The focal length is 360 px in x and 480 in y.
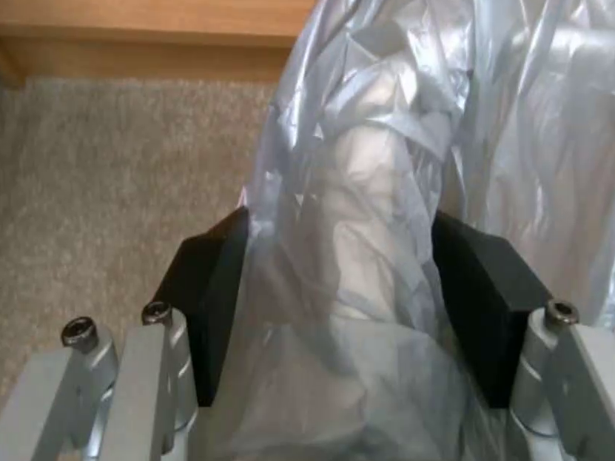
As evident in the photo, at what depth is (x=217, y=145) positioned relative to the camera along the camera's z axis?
0.376m

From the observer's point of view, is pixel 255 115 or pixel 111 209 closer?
pixel 111 209

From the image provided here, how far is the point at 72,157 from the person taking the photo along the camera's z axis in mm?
355

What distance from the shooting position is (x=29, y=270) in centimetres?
32.4

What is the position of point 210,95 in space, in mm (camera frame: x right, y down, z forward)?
(-106, -110, 389)

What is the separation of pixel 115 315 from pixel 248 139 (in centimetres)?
18.2

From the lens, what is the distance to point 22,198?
0.339m

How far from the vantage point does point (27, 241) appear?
330 millimetres

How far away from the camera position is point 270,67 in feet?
1.246

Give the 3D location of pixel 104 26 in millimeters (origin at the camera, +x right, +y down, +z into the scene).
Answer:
(-187, -141, 325)

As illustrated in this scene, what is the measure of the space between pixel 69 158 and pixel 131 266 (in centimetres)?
10.9

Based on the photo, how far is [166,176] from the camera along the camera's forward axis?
361mm

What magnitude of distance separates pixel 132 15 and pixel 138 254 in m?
0.169

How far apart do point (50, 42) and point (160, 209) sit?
0.159 meters

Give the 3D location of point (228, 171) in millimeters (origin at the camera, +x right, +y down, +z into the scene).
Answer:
(-82, -46, 370)

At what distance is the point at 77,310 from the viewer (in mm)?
321

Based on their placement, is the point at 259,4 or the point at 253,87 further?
the point at 253,87

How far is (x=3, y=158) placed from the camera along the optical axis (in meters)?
0.345

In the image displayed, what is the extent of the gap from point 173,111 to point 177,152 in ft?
0.124

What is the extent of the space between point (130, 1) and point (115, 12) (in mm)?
17
